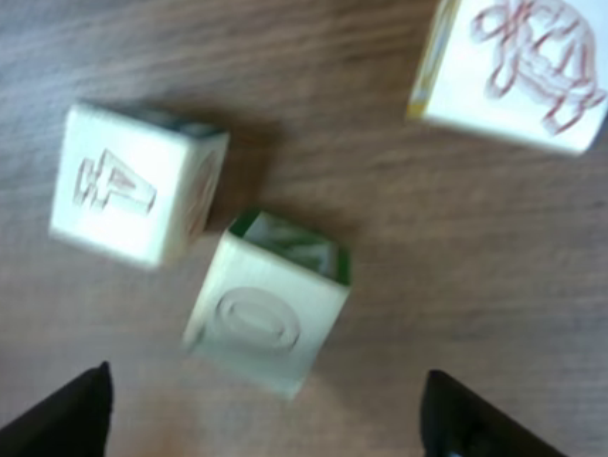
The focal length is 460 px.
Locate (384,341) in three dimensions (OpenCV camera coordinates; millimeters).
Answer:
(23, 32, 133)

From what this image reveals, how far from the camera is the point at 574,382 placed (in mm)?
131

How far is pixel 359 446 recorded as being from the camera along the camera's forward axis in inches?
5.63

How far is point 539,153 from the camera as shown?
11.7cm

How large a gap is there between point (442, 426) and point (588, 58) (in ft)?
0.229

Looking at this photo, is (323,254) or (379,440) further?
(379,440)

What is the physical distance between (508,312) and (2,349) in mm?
160

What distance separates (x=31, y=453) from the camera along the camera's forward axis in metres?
0.062

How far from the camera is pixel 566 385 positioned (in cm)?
13.1

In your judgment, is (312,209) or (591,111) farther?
(312,209)

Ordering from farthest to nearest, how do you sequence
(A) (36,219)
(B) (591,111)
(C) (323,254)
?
(A) (36,219)
(C) (323,254)
(B) (591,111)

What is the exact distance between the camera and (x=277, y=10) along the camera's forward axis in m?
0.113

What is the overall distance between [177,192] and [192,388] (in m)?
0.076

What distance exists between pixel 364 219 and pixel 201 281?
51 millimetres

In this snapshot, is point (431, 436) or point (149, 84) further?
point (149, 84)

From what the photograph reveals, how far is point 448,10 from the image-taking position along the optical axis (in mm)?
89

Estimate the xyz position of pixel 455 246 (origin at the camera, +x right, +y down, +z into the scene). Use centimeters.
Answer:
(3.9, 0.5, 12.4)

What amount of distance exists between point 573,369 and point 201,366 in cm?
10.5

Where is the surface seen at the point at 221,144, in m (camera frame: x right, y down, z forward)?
(-0.021, -0.021, 0.114)

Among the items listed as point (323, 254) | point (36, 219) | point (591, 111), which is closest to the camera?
point (591, 111)

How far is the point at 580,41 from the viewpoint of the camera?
0.269ft

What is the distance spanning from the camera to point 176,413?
0.147 meters
